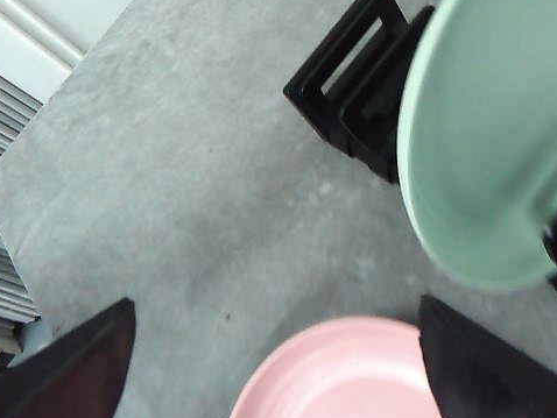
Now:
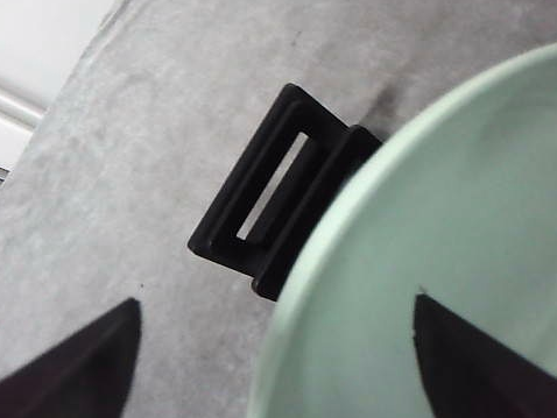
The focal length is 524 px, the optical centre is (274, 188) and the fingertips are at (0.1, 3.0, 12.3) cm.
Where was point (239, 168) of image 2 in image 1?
[327, 41]
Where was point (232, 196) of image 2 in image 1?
[321, 58]
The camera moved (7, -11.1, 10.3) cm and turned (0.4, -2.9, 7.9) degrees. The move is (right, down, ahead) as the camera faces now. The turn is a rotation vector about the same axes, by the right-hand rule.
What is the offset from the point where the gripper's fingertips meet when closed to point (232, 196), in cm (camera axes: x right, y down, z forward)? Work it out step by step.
Match in image 1: (321, 58)
Lens distortion: small
With the camera's turn undone = (321, 58) rotated by (-0.4, 2.9, -7.9) degrees = (330, 54)
Parallax in y = 54 − 196 = -142 px
Pixels from centre = 54 − 188 = -134 px
Depth = (focal length × move down − pixels from centre × move ahead) ÷ parallax = (524 × (-11.1) − (-134) × 10.3) ÷ (-142) = (-5816.4 − (-1380.2)) ÷ (-142) = -4436.2 ÷ (-142) = 31.2 cm
Right of the camera = (x − centre x) × depth ÷ focal length = (232 − 274) × 31.2 ÷ 524 = -2.5 cm
Down from the camera = (y − centre y) × depth ÷ focal length = (196 − 188) × 31.2 ÷ 524 = 0.5 cm
From the fingertips = (right, down, depth) − fingertips = (-2.5, 0.5, 31.2) − (0.1, 3.0, 12.3) = (-2.6, -2.5, 18.9) cm
Between the fingers? no
